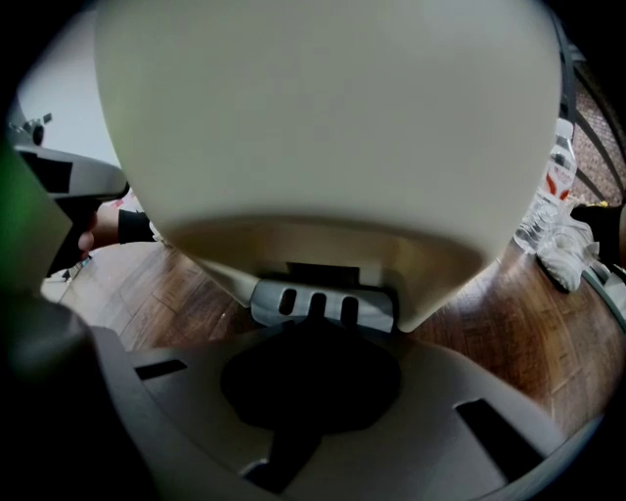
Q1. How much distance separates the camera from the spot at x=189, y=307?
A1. 13.9 centimetres

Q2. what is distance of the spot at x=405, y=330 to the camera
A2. 11.1 centimetres

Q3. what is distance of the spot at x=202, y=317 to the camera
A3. 12.7 centimetres

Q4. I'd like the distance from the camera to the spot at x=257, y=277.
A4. 12.7 centimetres

